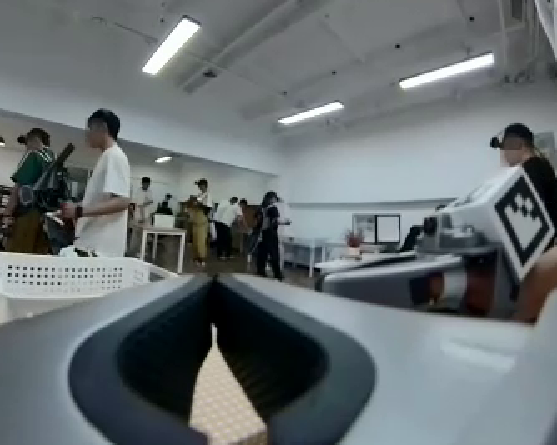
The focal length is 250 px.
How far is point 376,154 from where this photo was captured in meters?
4.837

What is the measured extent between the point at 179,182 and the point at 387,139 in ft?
14.710

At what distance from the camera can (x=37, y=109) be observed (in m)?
2.234

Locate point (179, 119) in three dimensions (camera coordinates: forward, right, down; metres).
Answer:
(3.955, -1.731, -1.816)

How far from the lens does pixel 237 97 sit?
4468 mm

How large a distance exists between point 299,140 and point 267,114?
48.29 inches

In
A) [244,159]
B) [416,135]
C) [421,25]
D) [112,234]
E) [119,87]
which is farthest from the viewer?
[244,159]

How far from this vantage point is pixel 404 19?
2.408 meters

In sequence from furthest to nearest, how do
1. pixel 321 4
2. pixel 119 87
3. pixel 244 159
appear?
pixel 244 159 > pixel 119 87 > pixel 321 4

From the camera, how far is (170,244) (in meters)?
5.418

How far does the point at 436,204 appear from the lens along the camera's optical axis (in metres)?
4.352

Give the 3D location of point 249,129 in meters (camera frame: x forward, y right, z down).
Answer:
(5.164, -0.574, -1.996)

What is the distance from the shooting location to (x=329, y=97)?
14.127 ft

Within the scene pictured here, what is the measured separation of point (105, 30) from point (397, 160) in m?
5.521

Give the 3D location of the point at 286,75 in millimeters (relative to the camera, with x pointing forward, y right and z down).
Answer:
(3696, 229, -2351)

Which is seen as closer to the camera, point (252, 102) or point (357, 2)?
point (357, 2)

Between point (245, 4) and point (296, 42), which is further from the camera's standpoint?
point (296, 42)

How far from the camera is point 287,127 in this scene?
5501 millimetres

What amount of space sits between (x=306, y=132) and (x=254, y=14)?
338.4cm

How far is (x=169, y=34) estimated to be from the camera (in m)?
1.791

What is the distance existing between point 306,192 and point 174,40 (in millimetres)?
4314

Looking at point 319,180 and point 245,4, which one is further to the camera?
point 319,180

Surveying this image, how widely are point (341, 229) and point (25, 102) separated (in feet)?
19.789
